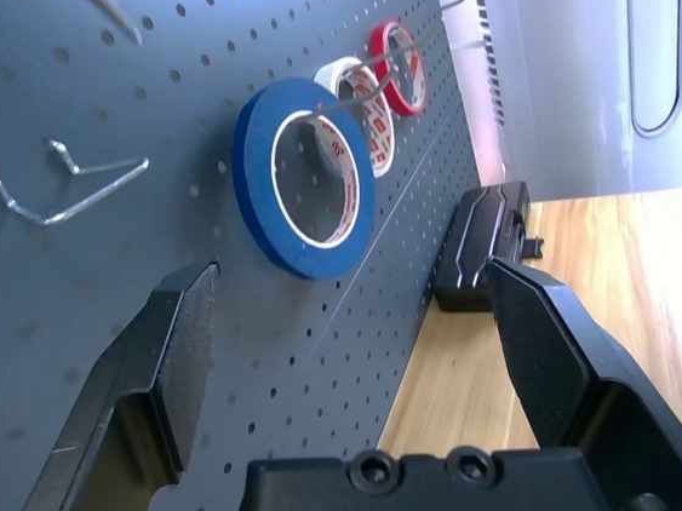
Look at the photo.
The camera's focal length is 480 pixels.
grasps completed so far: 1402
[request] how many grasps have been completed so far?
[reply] 1402 grasps have been completed so far.
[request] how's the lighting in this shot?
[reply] bright, with a washed-out area on the right
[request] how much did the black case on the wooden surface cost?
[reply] i can't tell its price from a photo.
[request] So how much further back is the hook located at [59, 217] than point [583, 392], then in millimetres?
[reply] ~85 mm.
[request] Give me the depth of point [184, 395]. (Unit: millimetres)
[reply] ~93 mm.
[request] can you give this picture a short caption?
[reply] tape rolls hanging on a grey pegboard
